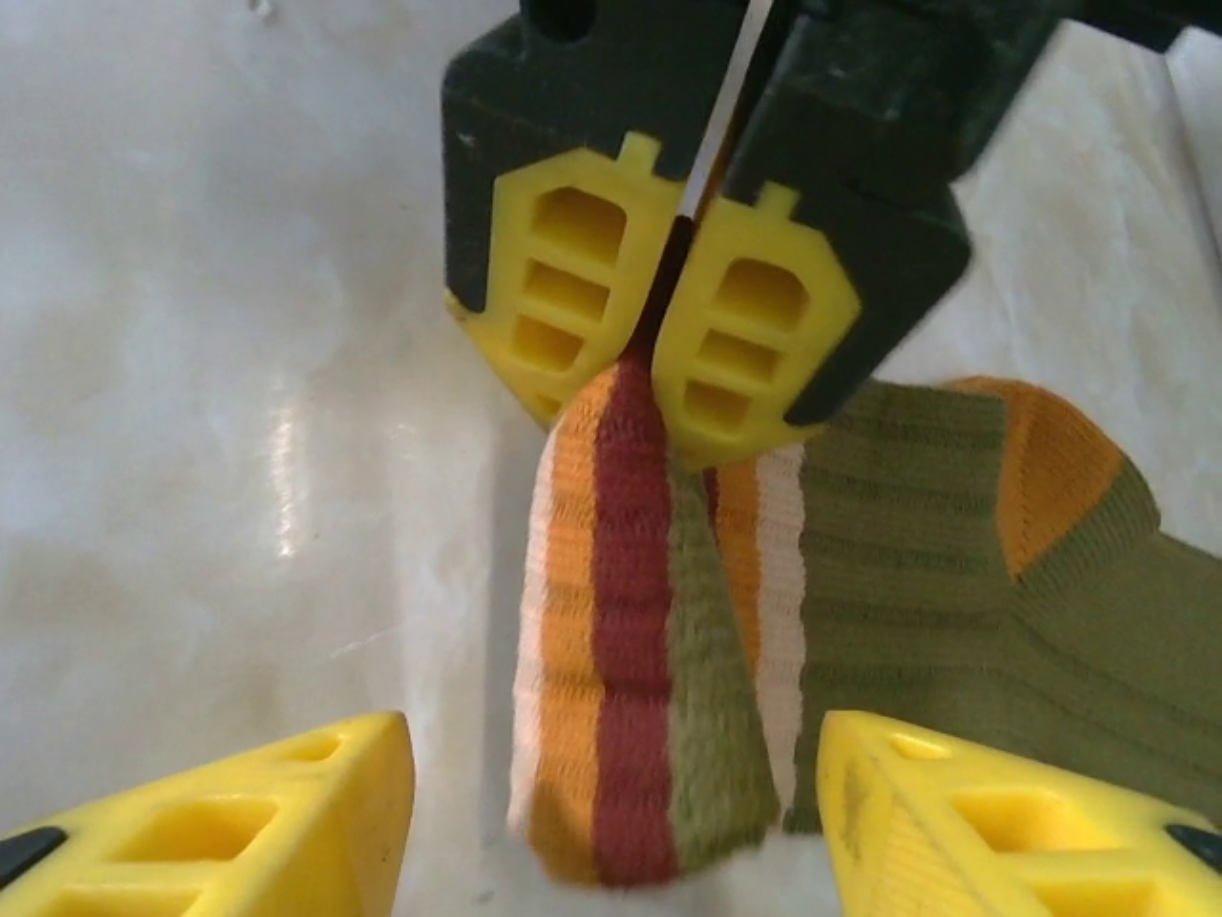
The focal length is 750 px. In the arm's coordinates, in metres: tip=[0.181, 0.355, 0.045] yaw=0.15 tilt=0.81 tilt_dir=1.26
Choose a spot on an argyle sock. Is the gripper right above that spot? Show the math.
Argyle sock: at (642, 778)
Spot straight below the gripper: (616, 750)
Error right in the image ≈ 0.004 m
Error up in the image ≈ -0.004 m
Image right, in the arm's axes = (cos(yaw), sin(yaw)) = (cos(0.15), sin(0.15)) = (0.989, 0.149)
Image up, in the arm's axes = (-sin(yaw), cos(yaw)) = (-0.149, 0.989)
Move = error right · image right + error up · image up = 0.004 · (0.989, 0.149) + (-0.004) · (-0.149, 0.989) = (0.005, -0.003) m
Target = tip + move = (0.181, 0.355) + (0.005, -0.003) = (0.186, 0.352) m
Length of the move = √(0.005² + (-0.003)²) = 0.006 m
Lined up (within 0.02 m)? 0.006 < 0.02, so yes
